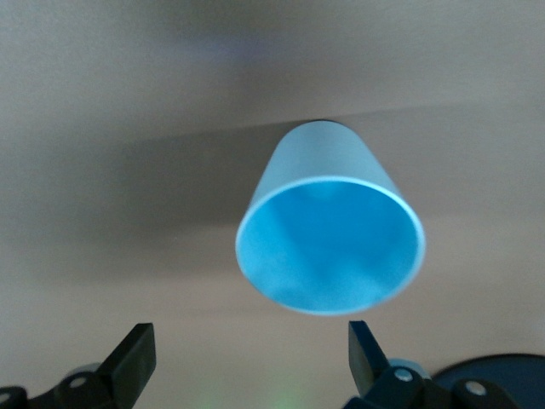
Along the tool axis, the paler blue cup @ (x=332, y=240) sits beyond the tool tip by 2.5 centimetres.
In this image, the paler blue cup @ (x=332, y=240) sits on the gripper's right.
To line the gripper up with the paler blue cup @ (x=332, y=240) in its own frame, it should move 4.3 centimetres right and 3.8 centimetres up.
